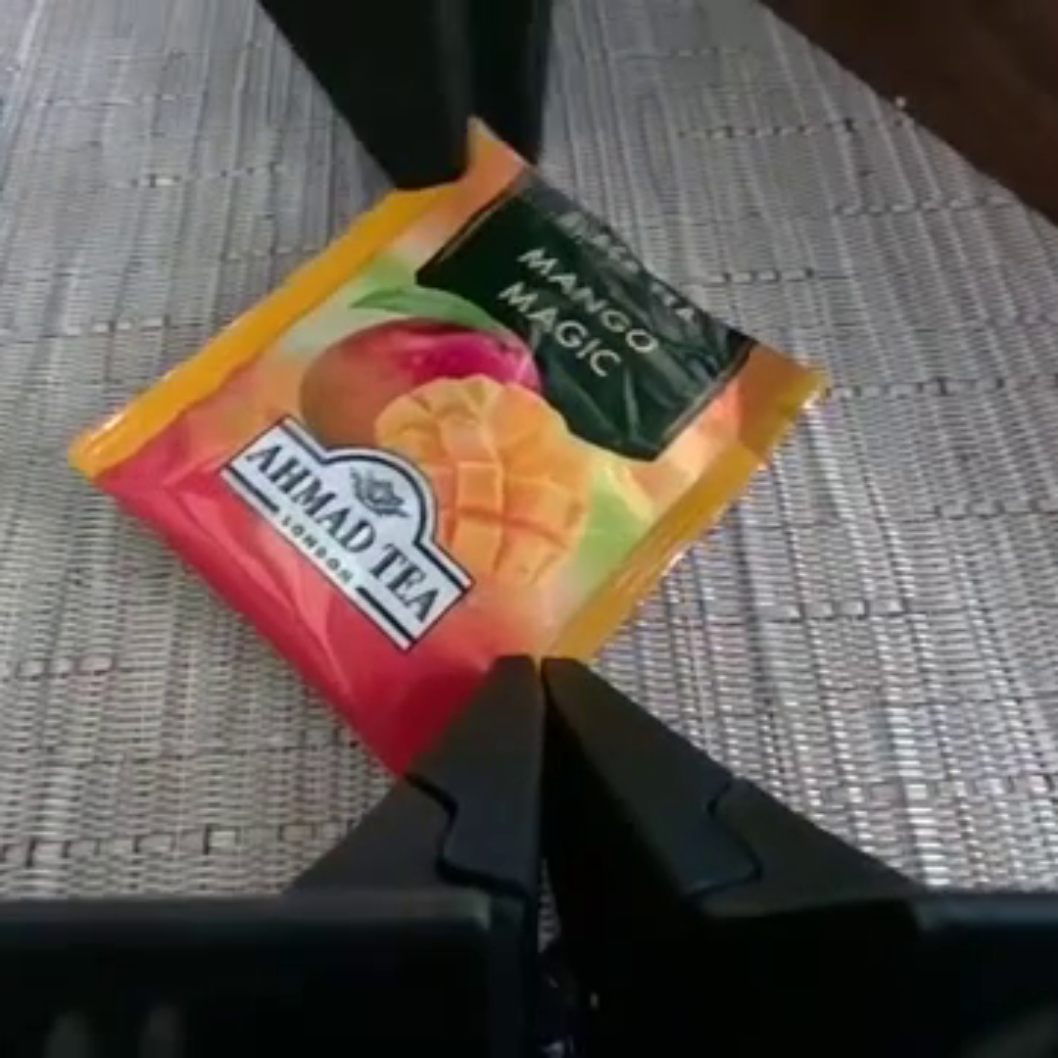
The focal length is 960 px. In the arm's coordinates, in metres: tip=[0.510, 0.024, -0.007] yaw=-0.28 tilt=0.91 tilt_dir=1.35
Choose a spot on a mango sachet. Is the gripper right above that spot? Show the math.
Mango sachet: at (451, 468)
Going straight down, the gripper lands at: (552, 708)
Gap right in the image ≈ -0.011 m
Gap up in the image ≈ 0.027 m
Image right, in the arm's axes = (cos(yaw), sin(yaw)) = (cos(-0.28), sin(-0.28)) = (0.961, -0.276)
Image up, in the arm's axes = (-sin(yaw), cos(yaw)) = (0.276, 0.961)
Move = gap right * image right + gap up * image up = -0.011 * (0.961, -0.276) + 0.027 * (0.276, 0.961) = (-0.003, 0.029) m
New position = tip + move = (0.510, 0.024) + (-0.003, 0.029) = (0.507, 0.053) m
Length of the move = sqrt((-0.003)^2 + 0.029^2) = 0.029 m
Lined up (within 0.02 m)? 0.029 >= 0.02, so no
